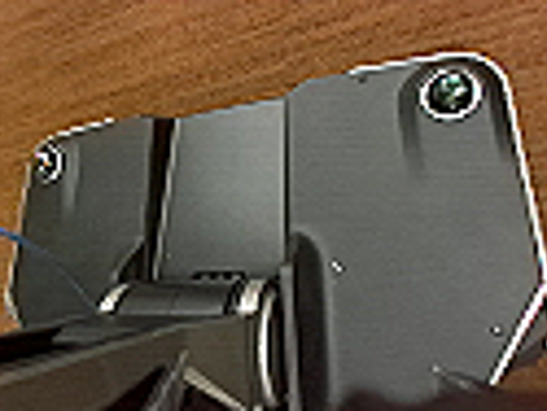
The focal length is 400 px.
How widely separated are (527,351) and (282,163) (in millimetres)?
315

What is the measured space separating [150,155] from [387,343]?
37.7 cm

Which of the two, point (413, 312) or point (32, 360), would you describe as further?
point (413, 312)

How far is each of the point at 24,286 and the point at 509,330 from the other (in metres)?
0.60

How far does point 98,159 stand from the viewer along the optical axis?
0.56m

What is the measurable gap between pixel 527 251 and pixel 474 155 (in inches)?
4.05

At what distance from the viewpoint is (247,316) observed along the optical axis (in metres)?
0.33

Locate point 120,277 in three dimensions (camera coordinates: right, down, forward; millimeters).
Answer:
(-199, 94, 502)

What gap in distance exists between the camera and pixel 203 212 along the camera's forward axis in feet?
1.72

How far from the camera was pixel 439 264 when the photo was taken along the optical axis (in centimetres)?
39.6

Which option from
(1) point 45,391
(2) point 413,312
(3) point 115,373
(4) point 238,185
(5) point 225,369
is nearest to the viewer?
(1) point 45,391

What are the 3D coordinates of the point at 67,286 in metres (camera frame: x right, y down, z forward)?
(-0.285, 0.112, 0.530)

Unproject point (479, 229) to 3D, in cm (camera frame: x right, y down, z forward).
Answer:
(19.8, 2.3, 39.5)

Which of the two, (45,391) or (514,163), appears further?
(514,163)

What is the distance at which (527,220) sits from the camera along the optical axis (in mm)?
386

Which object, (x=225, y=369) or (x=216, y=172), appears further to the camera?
(x=216, y=172)

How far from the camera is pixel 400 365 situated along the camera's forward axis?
38.0 centimetres

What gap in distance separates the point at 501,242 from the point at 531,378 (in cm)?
15.5

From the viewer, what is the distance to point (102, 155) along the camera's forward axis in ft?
1.85

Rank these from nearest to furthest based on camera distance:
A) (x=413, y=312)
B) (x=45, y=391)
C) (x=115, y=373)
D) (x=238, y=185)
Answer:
1. (x=45, y=391)
2. (x=115, y=373)
3. (x=413, y=312)
4. (x=238, y=185)

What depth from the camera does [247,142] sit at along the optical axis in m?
0.54

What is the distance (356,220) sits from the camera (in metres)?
0.42

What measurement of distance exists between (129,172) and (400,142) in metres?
0.35
